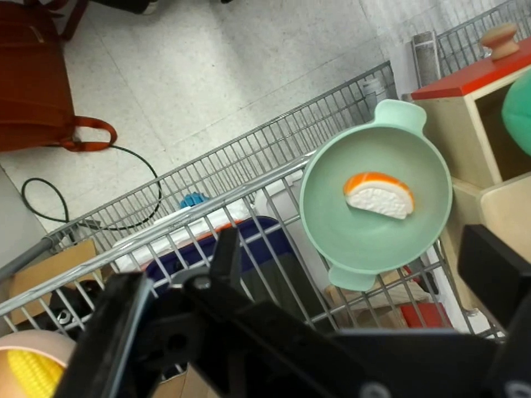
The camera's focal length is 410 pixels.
<question>If a label said the salmon sushi at pixel (376, 192) is shorter than the pale green bowl at pixel (369, 242), would the label be inaccurate?</question>
<answer>no</answer>
<question>Which would use up more space in a suitcase: the pale green bowl at pixel (369, 242) or the salmon sushi at pixel (376, 192)?</question>
<answer>the pale green bowl</answer>
